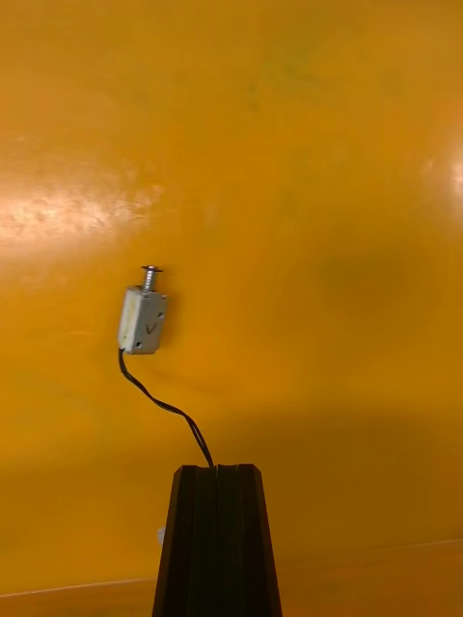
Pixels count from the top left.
Operator: how far is the point at [146, 493] from the yellow bin seen at [318, 193] in real life
Robot: 0.129m
Operator: how far is the point at [373, 270] from the point at [268, 243] in real life
Robot: 0.039m
Operator: how far is the point at [134, 123] from the point at [225, 40] in real life
Robot: 0.040m
Operator: how far is the point at [126, 366] from the point at [437, 169] in real life
Robot: 0.131m
